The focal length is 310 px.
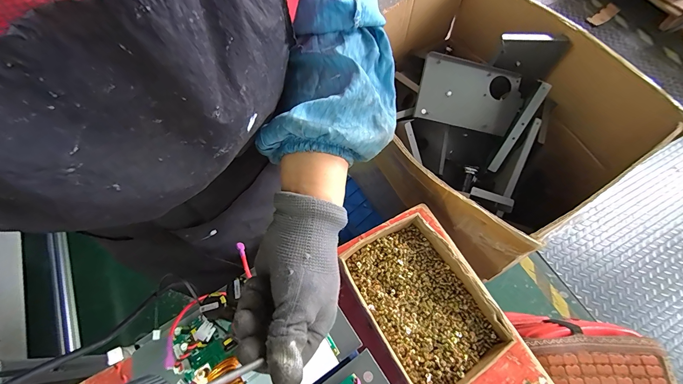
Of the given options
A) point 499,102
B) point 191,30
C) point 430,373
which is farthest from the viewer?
point 499,102

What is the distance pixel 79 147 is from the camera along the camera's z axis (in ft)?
0.416

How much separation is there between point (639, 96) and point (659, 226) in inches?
40.68

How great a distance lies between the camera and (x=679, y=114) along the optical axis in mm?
541

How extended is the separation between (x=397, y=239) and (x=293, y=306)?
27.5 centimetres

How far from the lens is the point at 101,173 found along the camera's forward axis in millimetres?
139

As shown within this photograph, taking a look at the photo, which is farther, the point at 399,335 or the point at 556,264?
the point at 556,264

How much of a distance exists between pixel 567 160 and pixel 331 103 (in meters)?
0.790

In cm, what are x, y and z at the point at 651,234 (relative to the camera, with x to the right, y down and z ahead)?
(124.6, 17.2, 123.7)

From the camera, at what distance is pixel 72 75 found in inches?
4.22

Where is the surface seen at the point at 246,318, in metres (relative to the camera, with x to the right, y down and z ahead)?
(-0.067, 0.089, 0.218)

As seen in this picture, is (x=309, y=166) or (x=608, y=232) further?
(x=608, y=232)

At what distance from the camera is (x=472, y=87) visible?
0.714m

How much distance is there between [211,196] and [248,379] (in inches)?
6.55

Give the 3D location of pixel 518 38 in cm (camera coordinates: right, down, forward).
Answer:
(38.1, -33.0, 66.2)

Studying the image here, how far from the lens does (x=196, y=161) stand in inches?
7.06

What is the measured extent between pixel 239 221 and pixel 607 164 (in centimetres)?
81.0

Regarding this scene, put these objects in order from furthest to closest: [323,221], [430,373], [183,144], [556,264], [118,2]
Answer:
[556,264] > [430,373] > [323,221] > [183,144] > [118,2]

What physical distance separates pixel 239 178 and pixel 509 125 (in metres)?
0.678

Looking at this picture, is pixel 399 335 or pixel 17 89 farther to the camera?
pixel 399 335

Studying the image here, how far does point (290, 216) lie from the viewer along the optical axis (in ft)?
0.757

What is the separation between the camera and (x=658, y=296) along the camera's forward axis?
1.127 meters

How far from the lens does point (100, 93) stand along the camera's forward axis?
0.386ft
